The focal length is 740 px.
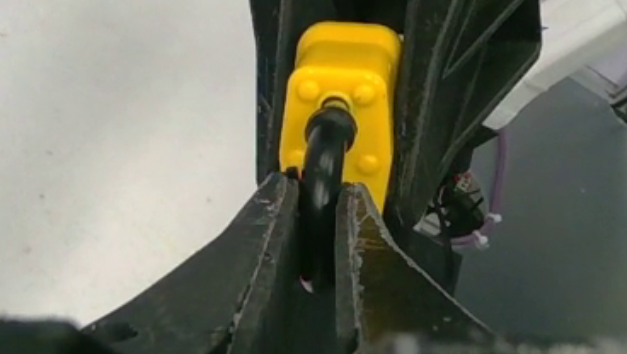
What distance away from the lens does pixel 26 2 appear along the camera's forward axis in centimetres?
64.4

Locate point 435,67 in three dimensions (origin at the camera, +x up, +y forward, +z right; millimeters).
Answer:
(27, 179, 30)

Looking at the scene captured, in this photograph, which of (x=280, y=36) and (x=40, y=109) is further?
(x=40, y=109)

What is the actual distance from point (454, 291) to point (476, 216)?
80 millimetres

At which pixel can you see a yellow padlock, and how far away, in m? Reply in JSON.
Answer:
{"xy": [346, 97], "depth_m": 0.165}

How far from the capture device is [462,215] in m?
0.709

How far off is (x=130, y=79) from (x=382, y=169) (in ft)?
1.695

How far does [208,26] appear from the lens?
70.7 cm

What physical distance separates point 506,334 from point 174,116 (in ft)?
1.164

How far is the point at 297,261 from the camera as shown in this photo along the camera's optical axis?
0.124 meters

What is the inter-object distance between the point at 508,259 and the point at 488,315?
67 mm

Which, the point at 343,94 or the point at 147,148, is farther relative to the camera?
the point at 147,148

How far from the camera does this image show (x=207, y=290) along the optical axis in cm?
9.0

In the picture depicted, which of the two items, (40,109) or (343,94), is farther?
(40,109)

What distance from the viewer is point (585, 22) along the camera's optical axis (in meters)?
0.517

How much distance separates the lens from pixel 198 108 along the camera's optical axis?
66.3 cm

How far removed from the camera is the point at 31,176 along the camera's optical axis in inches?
22.76

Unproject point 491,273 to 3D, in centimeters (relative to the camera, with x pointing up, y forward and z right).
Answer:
(-9.0, 70.4, 17.0)
